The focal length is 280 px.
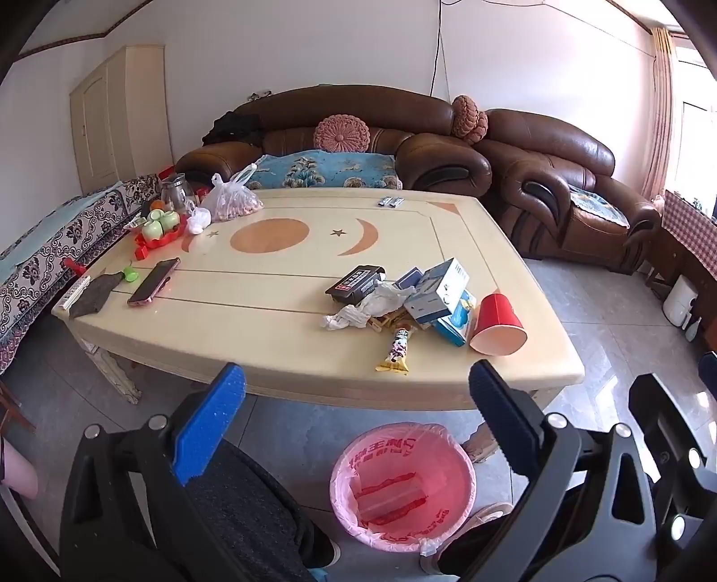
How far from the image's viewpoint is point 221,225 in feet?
2.44

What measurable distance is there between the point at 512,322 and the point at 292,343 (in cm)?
32.3

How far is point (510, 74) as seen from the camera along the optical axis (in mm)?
1445

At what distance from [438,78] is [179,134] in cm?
249.5

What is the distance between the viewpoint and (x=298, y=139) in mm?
1712

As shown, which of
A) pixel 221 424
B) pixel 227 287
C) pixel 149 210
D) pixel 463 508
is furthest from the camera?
pixel 149 210

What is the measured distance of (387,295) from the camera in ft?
1.36

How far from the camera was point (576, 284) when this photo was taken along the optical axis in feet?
4.27

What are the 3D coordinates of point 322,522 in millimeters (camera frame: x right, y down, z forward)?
(-91, 598, 509)

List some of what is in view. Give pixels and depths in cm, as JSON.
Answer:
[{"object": "table", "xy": [269, 322], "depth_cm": 43.4}, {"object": "pink-lined bin", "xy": [403, 485], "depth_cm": 57.9}]

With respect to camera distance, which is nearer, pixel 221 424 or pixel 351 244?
pixel 221 424

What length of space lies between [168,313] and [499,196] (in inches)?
62.52

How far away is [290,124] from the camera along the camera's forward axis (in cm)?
172.5

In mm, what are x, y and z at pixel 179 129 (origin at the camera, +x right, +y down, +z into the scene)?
(-1811, -1609, 2009)

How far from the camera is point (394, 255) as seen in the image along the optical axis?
59.7 centimetres

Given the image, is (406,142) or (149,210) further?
(406,142)

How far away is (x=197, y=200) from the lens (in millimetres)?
858

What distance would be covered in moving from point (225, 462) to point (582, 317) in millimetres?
1561
